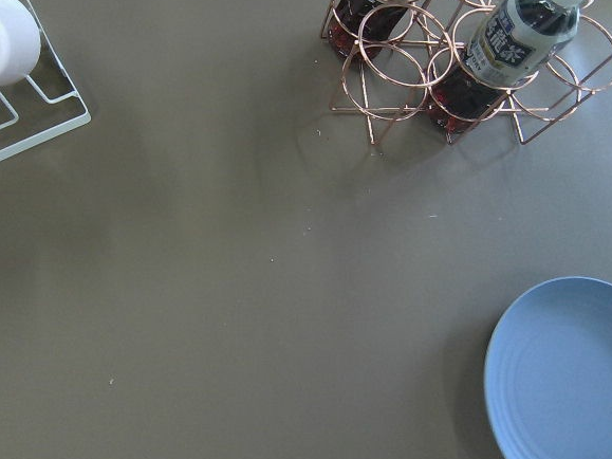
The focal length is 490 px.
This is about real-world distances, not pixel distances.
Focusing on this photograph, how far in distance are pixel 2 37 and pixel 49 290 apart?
0.205 meters

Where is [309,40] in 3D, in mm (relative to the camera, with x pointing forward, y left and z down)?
(540, -3, -208)

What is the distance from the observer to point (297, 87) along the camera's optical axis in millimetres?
520

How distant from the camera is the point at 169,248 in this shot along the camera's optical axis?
44.7cm

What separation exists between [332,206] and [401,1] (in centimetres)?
19.7

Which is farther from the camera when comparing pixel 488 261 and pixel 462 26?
pixel 462 26

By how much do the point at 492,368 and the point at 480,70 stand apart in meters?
0.267

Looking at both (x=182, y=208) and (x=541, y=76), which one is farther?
(x=541, y=76)

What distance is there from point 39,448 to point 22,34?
0.314m

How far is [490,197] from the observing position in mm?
526

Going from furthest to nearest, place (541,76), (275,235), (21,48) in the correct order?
(541,76)
(275,235)
(21,48)

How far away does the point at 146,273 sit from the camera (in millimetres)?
437

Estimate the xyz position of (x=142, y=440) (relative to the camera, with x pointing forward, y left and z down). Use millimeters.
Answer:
(399, 133, 171)

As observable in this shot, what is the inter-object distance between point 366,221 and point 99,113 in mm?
279

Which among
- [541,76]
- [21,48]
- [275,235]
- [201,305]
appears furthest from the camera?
[541,76]

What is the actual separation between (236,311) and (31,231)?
193 mm

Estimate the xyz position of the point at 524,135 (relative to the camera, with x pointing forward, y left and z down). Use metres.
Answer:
(0.557, -0.248, -0.106)

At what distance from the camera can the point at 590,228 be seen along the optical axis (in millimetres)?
538

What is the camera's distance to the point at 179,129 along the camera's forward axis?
0.482 m

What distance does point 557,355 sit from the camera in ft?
1.583

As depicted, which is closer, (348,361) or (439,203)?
(348,361)

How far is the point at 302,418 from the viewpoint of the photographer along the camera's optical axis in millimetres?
426

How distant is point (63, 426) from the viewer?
391 millimetres
